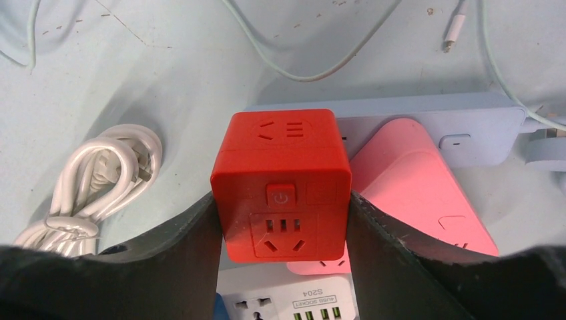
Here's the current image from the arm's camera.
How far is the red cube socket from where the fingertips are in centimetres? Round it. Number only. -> 4
